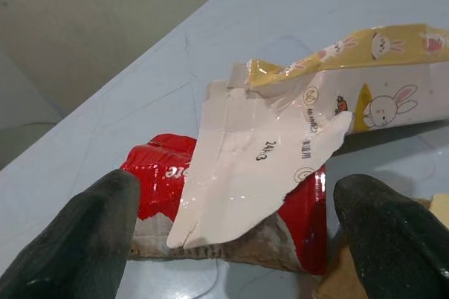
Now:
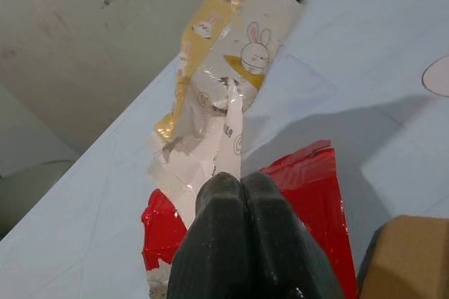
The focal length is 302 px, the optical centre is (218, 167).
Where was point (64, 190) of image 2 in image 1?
[48, 144]
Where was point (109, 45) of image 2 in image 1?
[109, 9]
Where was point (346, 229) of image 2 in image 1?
moved
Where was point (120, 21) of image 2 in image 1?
out of view
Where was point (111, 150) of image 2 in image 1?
[101, 110]
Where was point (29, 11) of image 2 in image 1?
out of view
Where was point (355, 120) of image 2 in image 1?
hidden
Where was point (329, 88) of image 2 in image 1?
hidden
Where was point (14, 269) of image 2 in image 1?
out of view
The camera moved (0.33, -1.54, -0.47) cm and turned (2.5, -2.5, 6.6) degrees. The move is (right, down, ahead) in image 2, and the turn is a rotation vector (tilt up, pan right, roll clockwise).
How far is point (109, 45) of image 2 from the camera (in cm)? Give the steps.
Match in image 1: (109, 9)
Lens distortion: small
With the camera's turn undone = (109, 9) rotated by (-2.5, 2.5, -6.6) degrees = (110, 40)
Parallax in y = 40 - 45 = -5 px, too small to triangulate
Depth ≈ 87.7 cm
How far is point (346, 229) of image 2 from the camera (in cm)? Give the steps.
Match in image 1: it moved, so can't triangulate
Depth ≈ 12.0 cm
